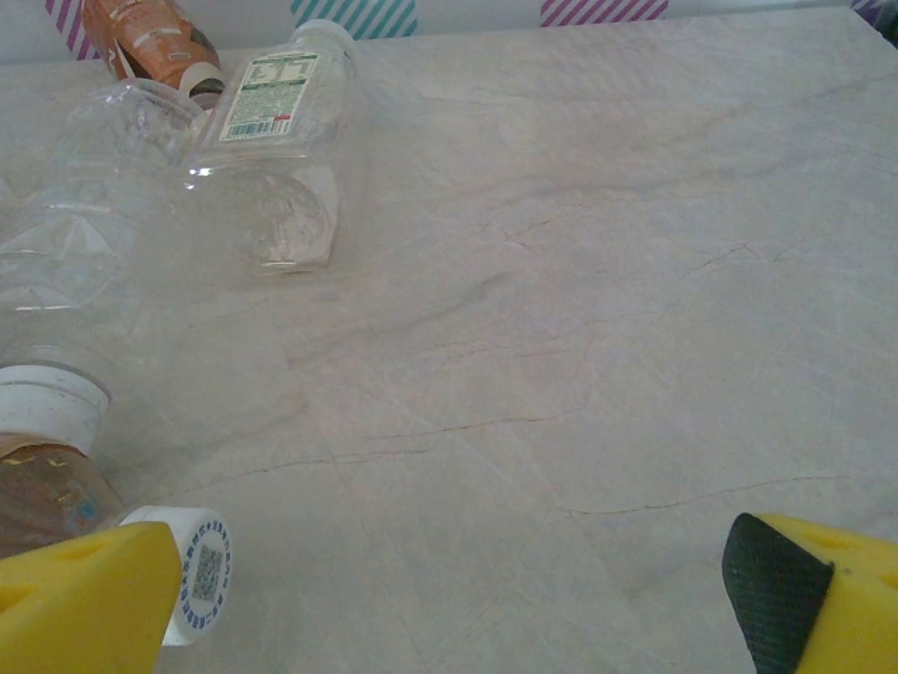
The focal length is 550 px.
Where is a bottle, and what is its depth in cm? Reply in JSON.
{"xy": [270, 157], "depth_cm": 19.5}
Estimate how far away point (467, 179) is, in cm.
27.4
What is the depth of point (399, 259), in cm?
24.1
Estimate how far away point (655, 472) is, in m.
0.170
